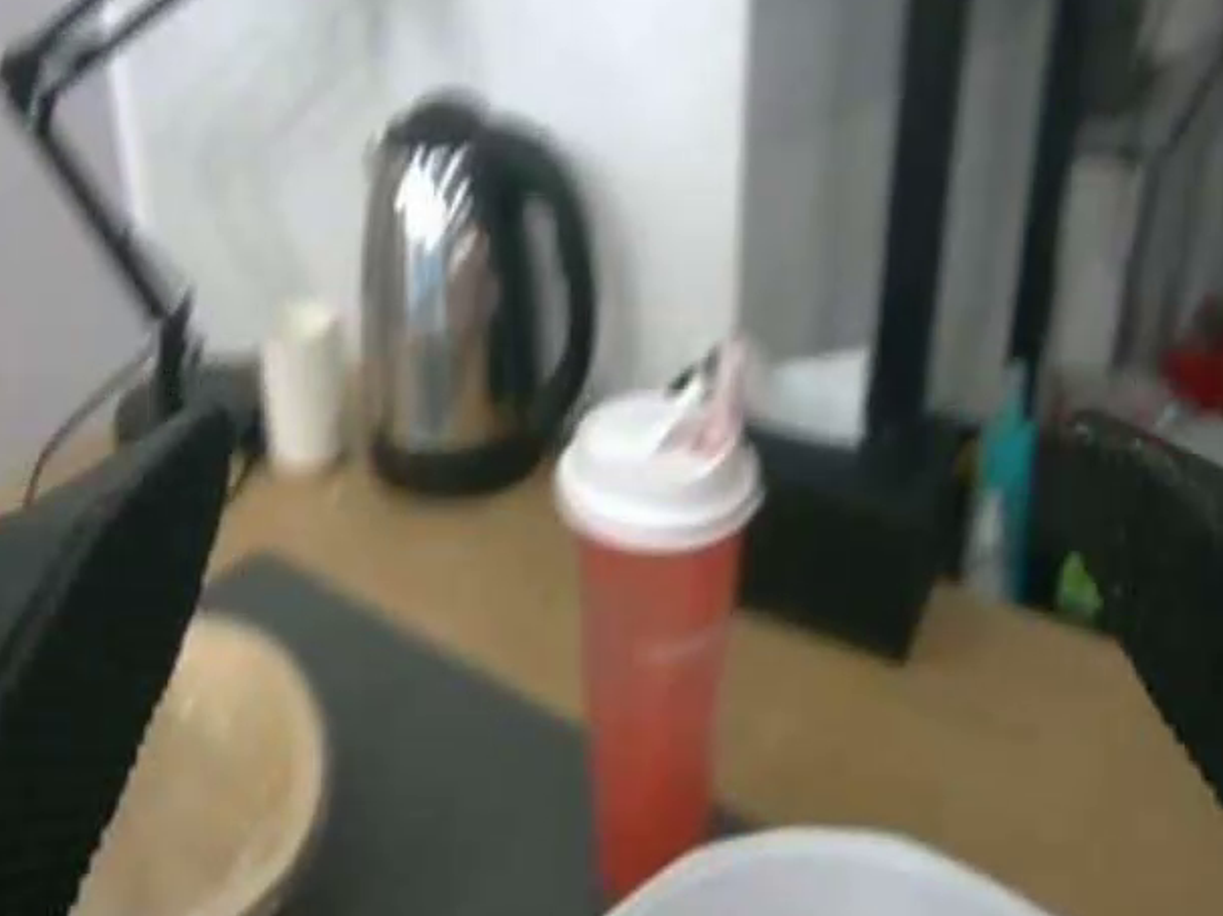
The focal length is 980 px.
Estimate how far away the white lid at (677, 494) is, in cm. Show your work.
Actual size: about 7.9 cm
Edge pixels: (575, 436), (736, 528)
Apparent size = sqrt((736 - 575)^2 + (528 - 436)^2) = 185 px
Distance = focal length * actual size / apparent size = 980 * 7.9 / 185 = 41.8 cm
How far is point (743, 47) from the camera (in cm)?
69.9
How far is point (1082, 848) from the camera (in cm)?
52.8
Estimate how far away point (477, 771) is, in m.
0.581
